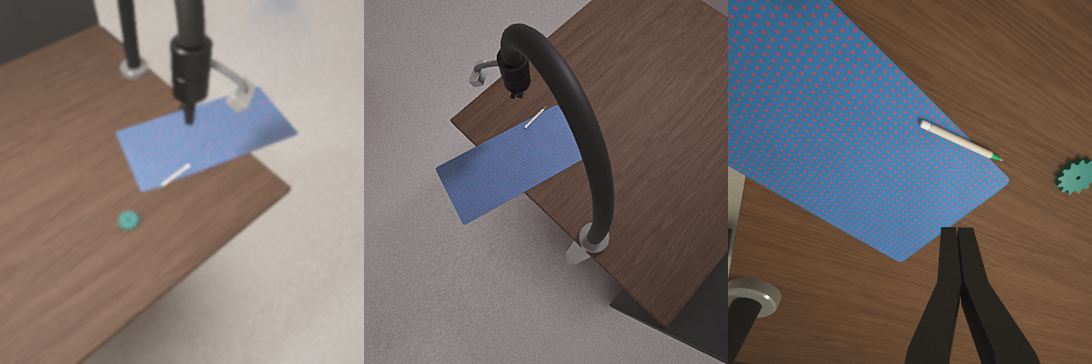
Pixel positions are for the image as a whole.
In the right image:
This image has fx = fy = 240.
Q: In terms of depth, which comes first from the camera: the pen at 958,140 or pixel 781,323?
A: Between the pen at 958,140 and pixel 781,323, the one closer to the camera is the pen at 958,140.
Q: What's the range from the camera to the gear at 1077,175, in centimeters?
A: The gear at 1077,175 is at a depth of 29.2 cm.
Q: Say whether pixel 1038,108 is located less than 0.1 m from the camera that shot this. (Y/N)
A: N
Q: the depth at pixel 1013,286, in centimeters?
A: In this image, the depth of pixel 1013,286 is roughly 43.6 cm.
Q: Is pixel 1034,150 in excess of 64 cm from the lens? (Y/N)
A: N
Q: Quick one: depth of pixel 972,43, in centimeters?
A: Relative to the camera, pixel 972,43 sits at a depth of 22.3 cm.
